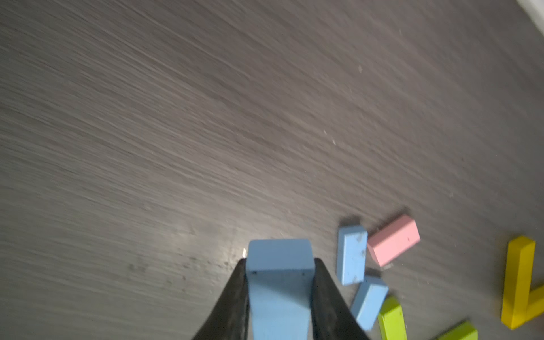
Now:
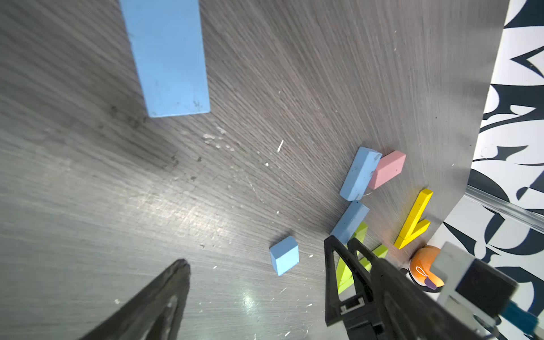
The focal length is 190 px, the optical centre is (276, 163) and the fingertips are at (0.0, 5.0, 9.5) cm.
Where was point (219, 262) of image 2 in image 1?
out of view
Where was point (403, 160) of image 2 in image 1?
[416, 225]
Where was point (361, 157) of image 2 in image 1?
[341, 240]
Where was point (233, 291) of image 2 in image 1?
out of view
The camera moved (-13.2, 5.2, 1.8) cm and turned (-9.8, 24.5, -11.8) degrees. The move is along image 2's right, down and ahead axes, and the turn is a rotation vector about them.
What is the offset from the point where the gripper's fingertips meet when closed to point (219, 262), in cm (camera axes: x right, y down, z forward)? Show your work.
In image 1: out of view, so can't triangulate
Depth by eye ≈ 17.3 cm
Right of the camera ≈ -5.2 cm
Down from the camera ≈ 8.5 cm
From the fingertips = (right, down, depth) - fingertips = (-5.2, 8.5, 17.3) - (0.0, 5.0, 9.5) = (-5.2, 3.5, 7.8) cm
Between the fingers? no
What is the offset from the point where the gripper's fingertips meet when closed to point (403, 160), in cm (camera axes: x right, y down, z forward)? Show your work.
In image 1: (416, 225)
Lens distortion: small
With the camera's turn undone = (416, 225) rotated by (9.8, -24.5, 11.8) degrees = (304, 197)
Disparity in x = 304 - 403 = -99 px
Pixels from centre = 304 - 276 = 28 px
Depth = (focal length * move right - pixels from centre * move ahead) / disparity = (190 * (-13.2) - 28 * 1.8) / (-99) = (-2508 - 50.4) / (-99) = -2558.4 / (-99) = 25.8 cm
Right of the camera = (x - centre x) * depth / focal length = (403 - 276) * 25.8 / 190 = 17.2 cm
Down from the camera = (y - centre y) * depth / focal length = (160 - 163) * 25.8 / 190 = -0.4 cm
From the fingertips = (right, down, depth) - fingertips = (17.2, -0.4, 25.8) - (0.0, 5.0, 9.5) = (17.2, -5.4, 16.3) cm
Between the fingers? no
